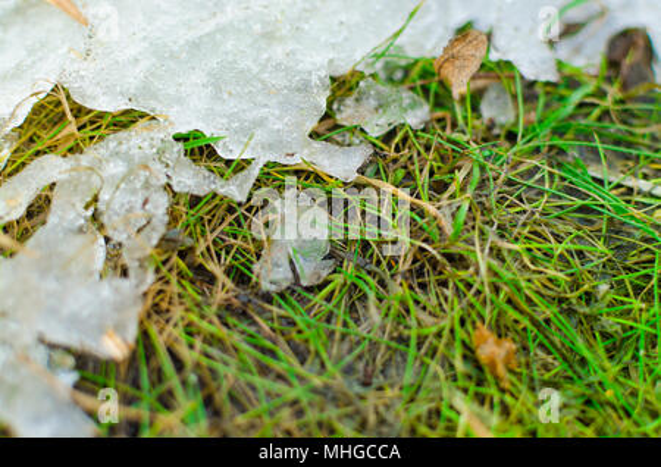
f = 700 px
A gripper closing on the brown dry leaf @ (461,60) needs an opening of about 1.1 inches.
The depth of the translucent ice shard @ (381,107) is 19.5 inches.
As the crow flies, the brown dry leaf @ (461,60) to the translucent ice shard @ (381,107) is 2.7 inches.
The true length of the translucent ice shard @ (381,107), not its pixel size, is 2.6 inches.
